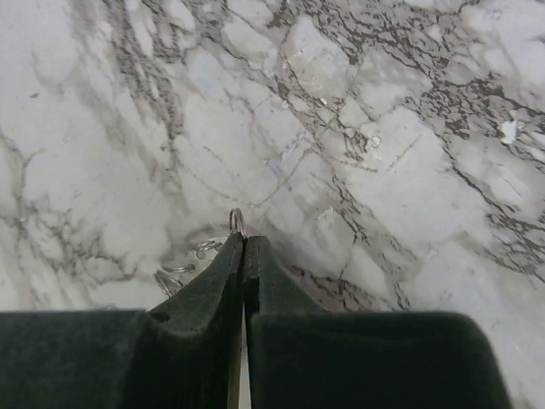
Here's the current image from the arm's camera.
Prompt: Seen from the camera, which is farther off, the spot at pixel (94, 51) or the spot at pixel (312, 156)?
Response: spot at pixel (94, 51)

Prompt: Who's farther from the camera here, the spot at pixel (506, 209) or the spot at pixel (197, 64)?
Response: spot at pixel (197, 64)

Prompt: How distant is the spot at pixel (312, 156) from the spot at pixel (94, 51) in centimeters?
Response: 13.3

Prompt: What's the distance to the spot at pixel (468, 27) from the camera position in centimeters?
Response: 15.2

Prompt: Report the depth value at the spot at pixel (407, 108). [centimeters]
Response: 16.0

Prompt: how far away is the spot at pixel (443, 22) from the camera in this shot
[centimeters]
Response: 15.5

